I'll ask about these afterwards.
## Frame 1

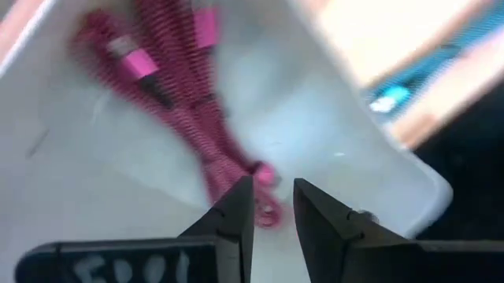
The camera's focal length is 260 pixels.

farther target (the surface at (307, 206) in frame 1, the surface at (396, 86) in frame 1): the surface at (396, 86) in frame 1
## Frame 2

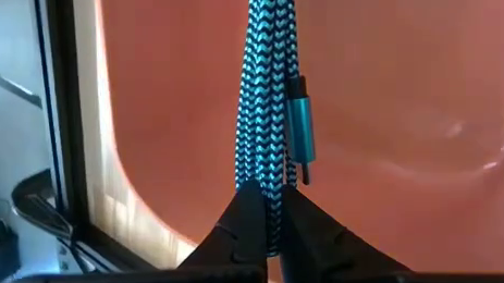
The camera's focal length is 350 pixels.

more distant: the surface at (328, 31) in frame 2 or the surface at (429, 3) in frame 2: the surface at (328, 31) in frame 2
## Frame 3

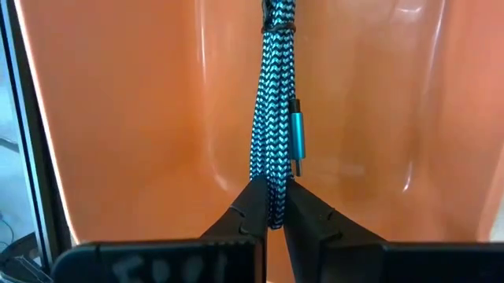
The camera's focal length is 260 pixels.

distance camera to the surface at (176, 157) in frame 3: 15 cm
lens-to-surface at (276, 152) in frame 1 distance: 19 cm
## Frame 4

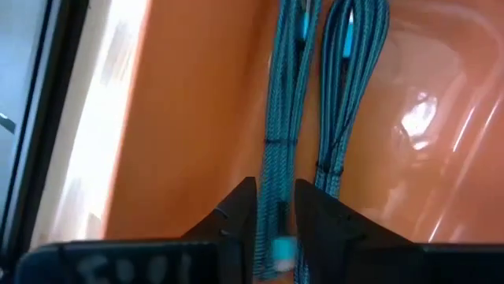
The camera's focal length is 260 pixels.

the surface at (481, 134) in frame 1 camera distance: 26 cm
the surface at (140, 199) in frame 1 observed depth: 18 cm
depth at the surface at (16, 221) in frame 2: 251 cm
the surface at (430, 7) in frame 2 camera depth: 13 cm
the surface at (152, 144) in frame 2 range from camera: 14 cm
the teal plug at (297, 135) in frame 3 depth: 10 cm
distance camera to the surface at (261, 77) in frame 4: 14 cm
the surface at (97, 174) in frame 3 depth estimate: 11 cm
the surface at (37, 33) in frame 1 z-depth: 11 cm
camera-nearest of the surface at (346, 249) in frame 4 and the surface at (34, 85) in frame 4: the surface at (346, 249) in frame 4
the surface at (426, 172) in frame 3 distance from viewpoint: 11 cm
